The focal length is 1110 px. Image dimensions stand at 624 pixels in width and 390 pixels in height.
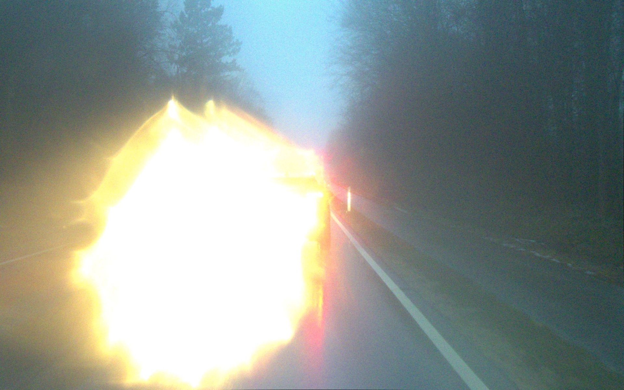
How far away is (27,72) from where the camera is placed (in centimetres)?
5488

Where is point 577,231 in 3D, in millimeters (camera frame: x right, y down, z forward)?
(7828, 1173, 32553)

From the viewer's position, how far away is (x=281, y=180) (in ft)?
68.6

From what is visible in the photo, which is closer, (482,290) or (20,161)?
(482,290)

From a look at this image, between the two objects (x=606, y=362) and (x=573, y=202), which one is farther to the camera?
(x=573, y=202)

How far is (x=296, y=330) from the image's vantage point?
68.6 ft

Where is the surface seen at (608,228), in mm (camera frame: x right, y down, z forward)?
(8695, 1079, 32410)

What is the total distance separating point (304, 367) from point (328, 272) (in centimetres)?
183

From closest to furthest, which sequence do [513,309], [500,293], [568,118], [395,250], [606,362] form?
1. [606,362]
2. [513,309]
3. [500,293]
4. [395,250]
5. [568,118]

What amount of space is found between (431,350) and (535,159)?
3148cm

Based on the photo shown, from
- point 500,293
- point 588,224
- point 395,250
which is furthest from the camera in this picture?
point 588,224

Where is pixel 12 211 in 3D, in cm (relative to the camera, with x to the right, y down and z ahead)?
(-1099, 76, 4108)

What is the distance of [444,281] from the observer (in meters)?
16.6

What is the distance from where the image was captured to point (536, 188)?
40.6m

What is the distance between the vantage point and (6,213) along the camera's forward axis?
40.8 meters

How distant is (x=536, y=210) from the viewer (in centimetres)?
4105

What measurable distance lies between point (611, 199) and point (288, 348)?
22544 mm

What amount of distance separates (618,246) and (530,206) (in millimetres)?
12101

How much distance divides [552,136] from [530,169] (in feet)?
4.76

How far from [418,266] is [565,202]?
23561 mm

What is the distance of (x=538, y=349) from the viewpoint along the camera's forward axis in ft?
32.7

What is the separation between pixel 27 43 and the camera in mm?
54767

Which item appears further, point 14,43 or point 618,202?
point 14,43
